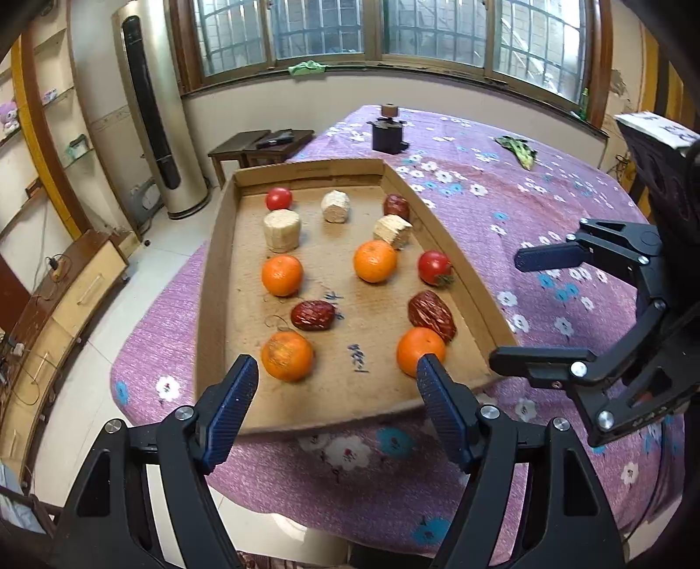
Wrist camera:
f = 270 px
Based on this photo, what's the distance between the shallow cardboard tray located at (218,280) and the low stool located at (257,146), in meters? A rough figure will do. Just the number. 1.32
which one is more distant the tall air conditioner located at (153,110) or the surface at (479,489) tall air conditioner located at (153,110)
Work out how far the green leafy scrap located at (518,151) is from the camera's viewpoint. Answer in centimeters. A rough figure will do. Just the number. 44
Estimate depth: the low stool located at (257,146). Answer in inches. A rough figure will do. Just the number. 49
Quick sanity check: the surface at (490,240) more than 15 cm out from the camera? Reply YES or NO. YES
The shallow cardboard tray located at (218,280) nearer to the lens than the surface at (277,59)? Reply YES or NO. YES
